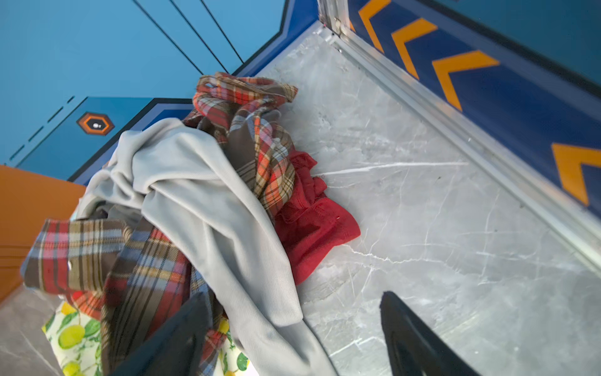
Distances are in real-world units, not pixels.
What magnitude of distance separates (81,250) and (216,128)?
167mm

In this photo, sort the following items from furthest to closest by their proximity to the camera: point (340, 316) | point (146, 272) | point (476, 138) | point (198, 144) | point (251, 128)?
point (476, 138) → point (340, 316) → point (251, 128) → point (198, 144) → point (146, 272)

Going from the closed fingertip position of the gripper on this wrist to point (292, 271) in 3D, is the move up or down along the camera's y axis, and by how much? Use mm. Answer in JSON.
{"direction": "down", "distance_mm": 45}

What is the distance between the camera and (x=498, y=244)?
22.0cm

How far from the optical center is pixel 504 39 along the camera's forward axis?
0.685 ft

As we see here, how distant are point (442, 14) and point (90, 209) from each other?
0.458 m

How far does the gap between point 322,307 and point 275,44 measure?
0.441 meters

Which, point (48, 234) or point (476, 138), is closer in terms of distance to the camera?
point (48, 234)

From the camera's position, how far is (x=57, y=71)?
28.8 centimetres

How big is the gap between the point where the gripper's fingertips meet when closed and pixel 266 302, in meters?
0.135

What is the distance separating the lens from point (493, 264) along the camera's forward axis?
0.217 m

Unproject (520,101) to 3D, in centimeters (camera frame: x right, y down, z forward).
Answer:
(25.0, -8.3, 23.2)

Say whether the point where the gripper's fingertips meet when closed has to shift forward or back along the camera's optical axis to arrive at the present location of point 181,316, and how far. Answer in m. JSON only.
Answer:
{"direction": "back", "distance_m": 0.017}

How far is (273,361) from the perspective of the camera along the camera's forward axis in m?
0.216

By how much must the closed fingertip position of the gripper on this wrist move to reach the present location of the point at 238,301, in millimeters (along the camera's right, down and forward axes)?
(-47, 47, 89)

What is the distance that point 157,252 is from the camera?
0.562 ft

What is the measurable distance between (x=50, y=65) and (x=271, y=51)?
333mm

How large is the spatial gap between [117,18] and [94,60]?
66 millimetres

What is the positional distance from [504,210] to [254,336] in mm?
287

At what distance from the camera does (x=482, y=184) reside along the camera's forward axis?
239mm

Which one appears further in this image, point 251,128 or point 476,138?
point 476,138

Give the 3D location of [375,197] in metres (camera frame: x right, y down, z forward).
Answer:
(0.107, 0.019, 0.274)

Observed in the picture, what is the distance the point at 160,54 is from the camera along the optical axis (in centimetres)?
33.6

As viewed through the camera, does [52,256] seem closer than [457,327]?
Yes

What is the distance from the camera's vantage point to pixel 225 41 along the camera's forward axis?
1.217 feet

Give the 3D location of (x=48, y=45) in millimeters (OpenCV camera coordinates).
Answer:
(-313, -163, 268)

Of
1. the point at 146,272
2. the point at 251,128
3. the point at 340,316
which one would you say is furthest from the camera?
the point at 340,316
